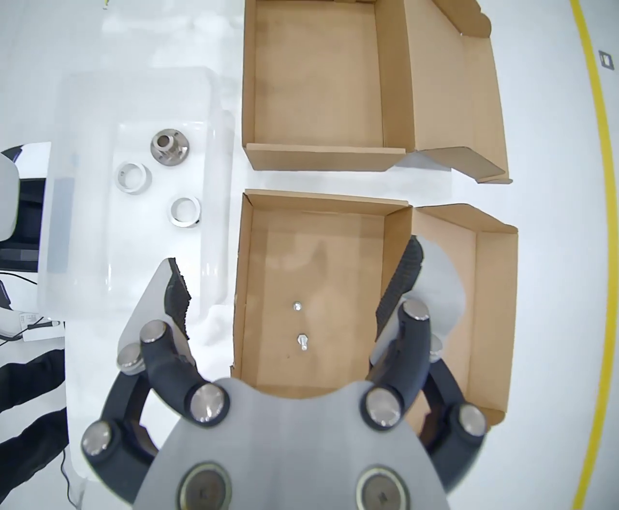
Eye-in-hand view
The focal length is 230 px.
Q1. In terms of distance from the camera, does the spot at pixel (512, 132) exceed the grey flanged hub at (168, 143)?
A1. yes

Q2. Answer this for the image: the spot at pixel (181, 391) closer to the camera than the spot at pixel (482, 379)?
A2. yes

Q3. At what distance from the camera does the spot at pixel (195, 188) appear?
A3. 35.1 centimeters

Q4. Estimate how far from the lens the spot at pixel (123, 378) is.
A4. 7.4 centimeters

